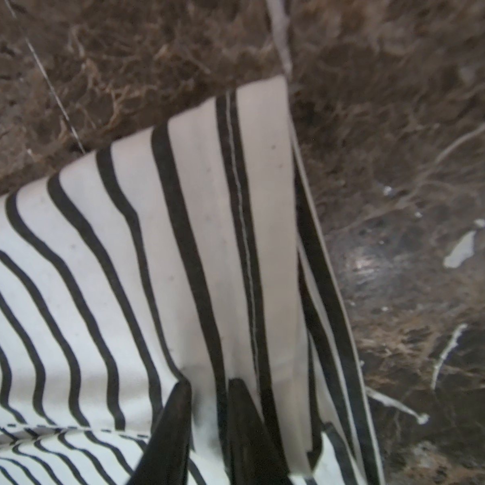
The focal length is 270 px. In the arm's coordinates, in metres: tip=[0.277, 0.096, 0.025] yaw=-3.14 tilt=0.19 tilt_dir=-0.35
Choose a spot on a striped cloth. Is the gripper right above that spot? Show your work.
Striped cloth: pixel (14, 336)
Spot straight below the gripper: (210, 396)
Offset right in the image ≈ -0.081 m
Offset up in the image ≈ 0.007 m
Image right, in the arm's axes = (cos(yaw), sin(yaw)) = (cos(-3.14), sin(-3.14)) = (-1.000, -0.002)
Image up, in the arm's axes = (-sin(yaw), cos(yaw)) = (0.002, -1.000)
Move = offset right × image right + offset up × image up = -0.081 × (-1.000, -0.002) + 0.007 × (0.002, -1.000) = (0.081, -0.007) m
Goal = tip + move = (0.277, 0.096) + (0.081, -0.007) = (0.358, 0.089) m
Length of the move = √(0.081² + (-0.007)²) = 0.081 m
Lined up (within 0.02 m)? 0.081 ≥ 0.02, so no
